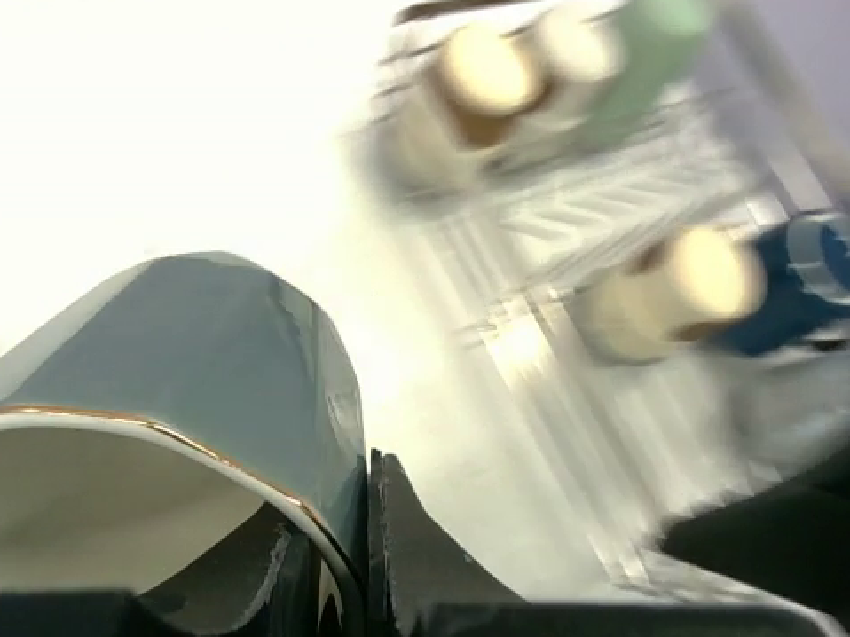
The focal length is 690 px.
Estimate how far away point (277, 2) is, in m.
0.527
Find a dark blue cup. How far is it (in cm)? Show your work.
Location: (822, 265)
Edge pixels: (769, 229), (812, 332)
Span in the image = √((812 − 769)² + (332 − 229)²) = 112 px
True span ≈ 7.9 cm
Distance = focal length × true span ÷ span in the image = 690 × 7.9 ÷ 112 = 48.7 cm
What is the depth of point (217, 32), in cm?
50.1
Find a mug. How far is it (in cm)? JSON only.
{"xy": [183, 400], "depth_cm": 11.9}
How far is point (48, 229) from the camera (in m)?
0.417
